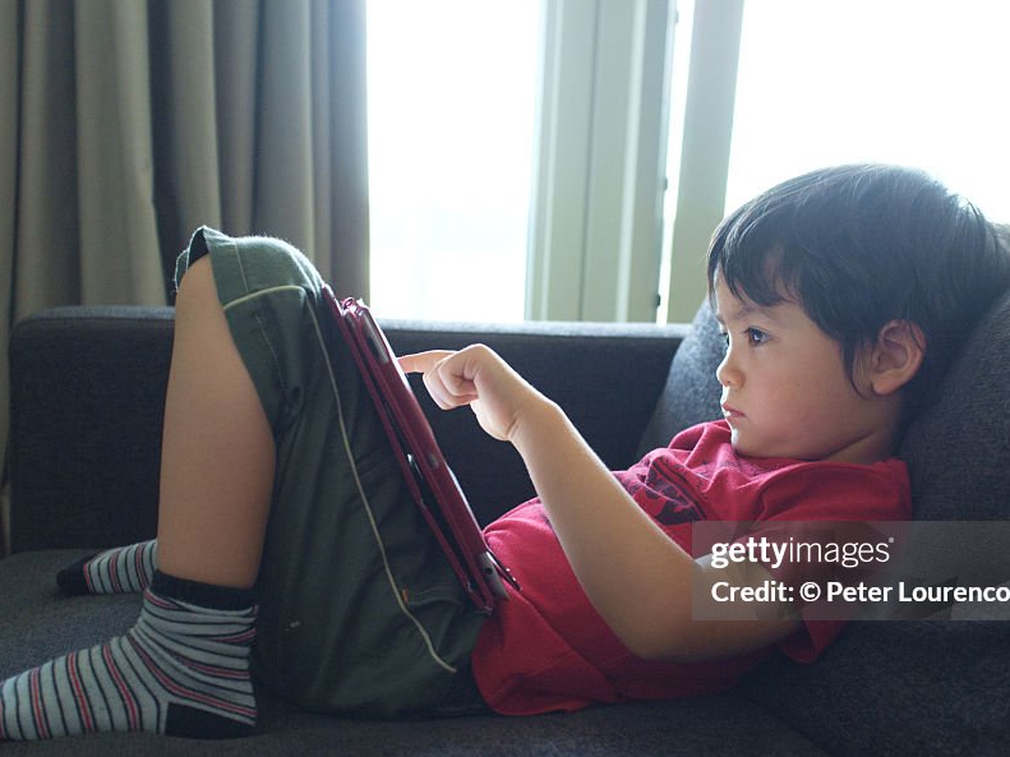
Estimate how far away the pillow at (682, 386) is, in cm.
124.6
